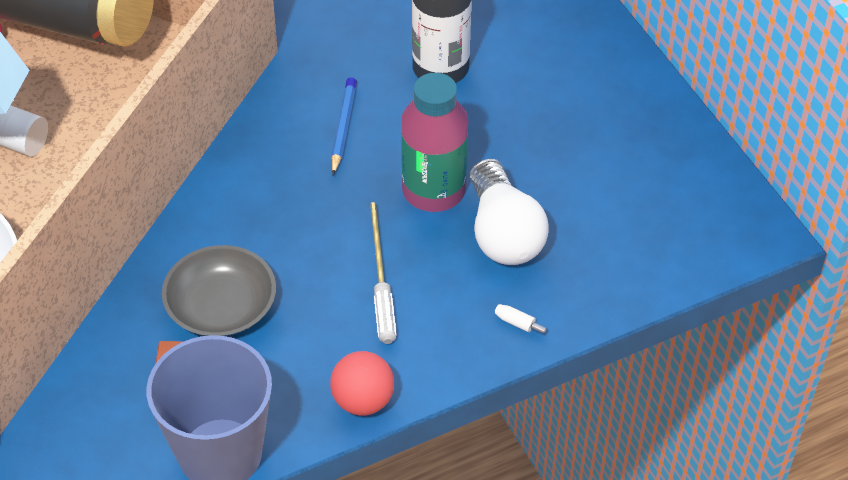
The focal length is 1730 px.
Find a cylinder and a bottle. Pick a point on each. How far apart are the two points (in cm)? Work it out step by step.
Cylinder: at (23, 131), depth ~ 128.5 cm
Bottle: at (434, 145), depth ~ 122.2 cm
Offset across the image ~ 30.5 cm
Depth offset = 128.5 - 122.2 = 6.3 cm
Total distance = sqrt(offset across the image**2 + depth offset**2) = sqrt(30.5**2 + 6.3**2) = 31.1 cm
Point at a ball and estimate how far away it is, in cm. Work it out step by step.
Position in the image: (362, 383)
Edge pixels: (339, 405), (384, 361)
Size in the image = sqrt((384 - 339)**2 + (405 - 361)**2) = 63 px
True size ~ 4.2 cm
Depth = focal length * true size / size in the image = 1730 * 4.2 / 63 = 115.3 cm
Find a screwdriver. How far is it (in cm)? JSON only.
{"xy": [382, 292], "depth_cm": 121.7}
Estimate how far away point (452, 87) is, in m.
1.21
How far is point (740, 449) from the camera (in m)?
1.53
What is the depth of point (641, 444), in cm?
174.3
